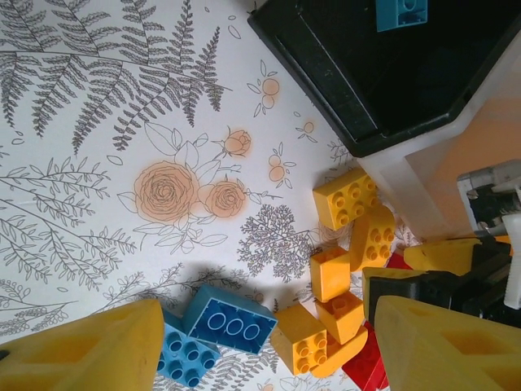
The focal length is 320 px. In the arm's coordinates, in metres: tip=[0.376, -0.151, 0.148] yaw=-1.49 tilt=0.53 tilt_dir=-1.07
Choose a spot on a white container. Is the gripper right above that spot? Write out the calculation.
White container: at (440, 163)
Where the gripper would land: (171, 206)
Offset right in the image: about 0.263 m
Offset up in the image: about 0.008 m
Image right, in the arm's axes = (cos(yaw), sin(yaw)) = (cos(-1.49), sin(-1.49)) = (0.081, -0.997)
Image up, in the arm's axes = (-sin(yaw), cos(yaw)) = (0.997, 0.081)
Move = offset right * image right + offset up * image up = 0.263 * (0.081, -0.997) + 0.008 * (0.997, 0.081) = (0.029, -0.262) m
Goal = tip + move = (0.376, -0.151) + (0.029, -0.262) = (0.405, -0.413) m
Distance to move = sqrt(0.029^2 + (-0.262)^2) = 0.264 m
Lined up (within 0.02 m)? 0.264 >= 0.02, so no
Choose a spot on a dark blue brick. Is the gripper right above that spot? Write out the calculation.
Dark blue brick: at (232, 318)
Where the gripper would land: (171, 206)
Offset right in the image: about 0.031 m
Offset up in the image: about -0.083 m
Image right, in the arm's axes = (cos(yaw), sin(yaw)) = (cos(-1.49), sin(-1.49)) = (0.081, -0.997)
Image up, in the arm's axes = (-sin(yaw), cos(yaw)) = (0.997, 0.081)
Move = offset right * image right + offset up * image up = 0.031 * (0.081, -0.997) + (-0.083) * (0.997, 0.081) = (-0.080, -0.038) m
Goal = tip + move = (0.376, -0.151) + (-0.080, -0.038) = (0.296, -0.189) m
Distance to move = sqrt((-0.080)^2 + (-0.038)^2) = 0.089 m
Lined up (within 0.02 m)? 0.089 >= 0.02, so no
